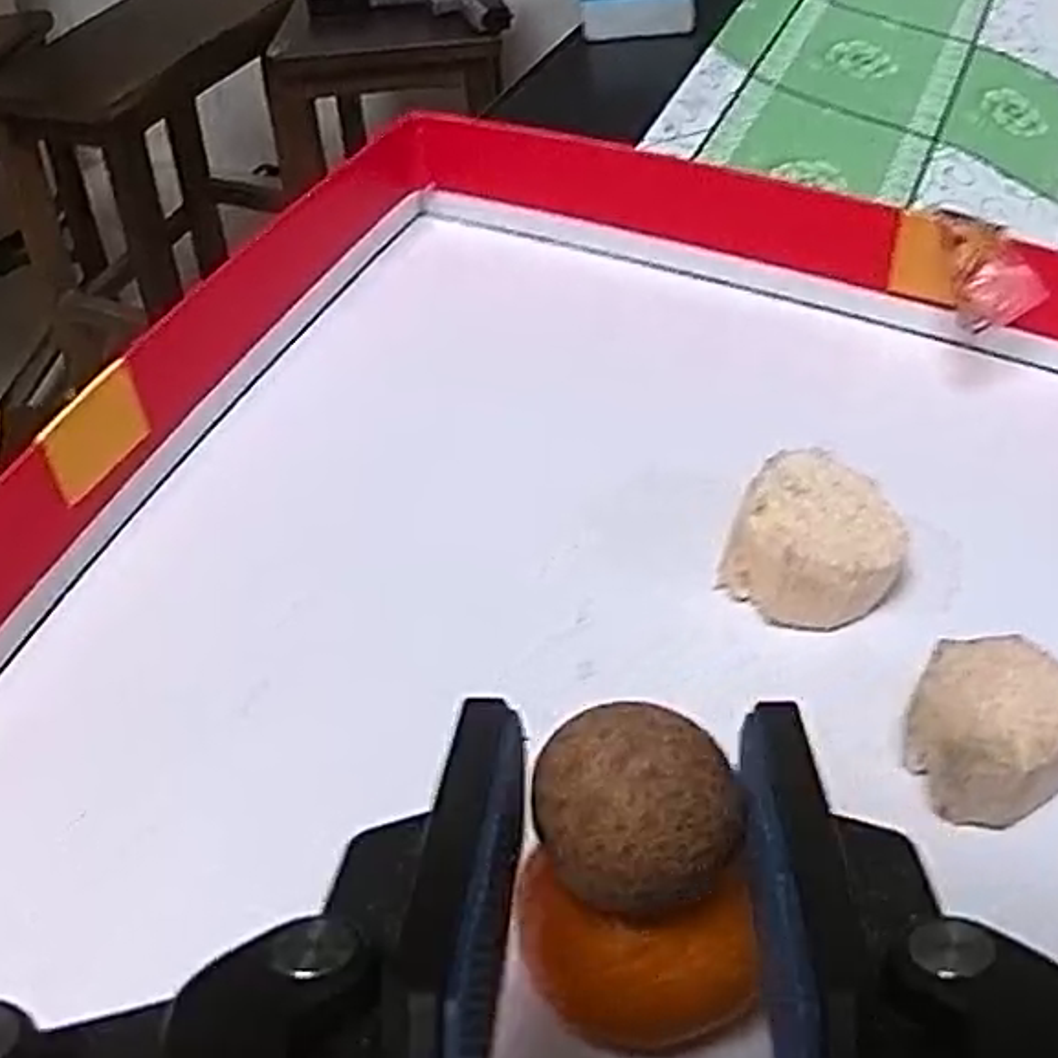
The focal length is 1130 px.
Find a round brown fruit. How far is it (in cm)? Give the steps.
Location: (637, 802)
Opposite edges: (549, 850), (724, 763)
Apparent span = √((724 - 549)² + (850 - 763)²) = 195 px
True span ≈ 2.0 cm
Depth = focal length · true span / apparent span = 1130 · 2.0 / 195 = 11.6 cm
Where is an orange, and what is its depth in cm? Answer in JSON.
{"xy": [657, 983], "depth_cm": 11.5}
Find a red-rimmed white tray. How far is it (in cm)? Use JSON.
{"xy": [442, 446], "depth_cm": 22.0}
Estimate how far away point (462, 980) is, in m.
0.078
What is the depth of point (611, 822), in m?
0.107
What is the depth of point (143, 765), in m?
0.162
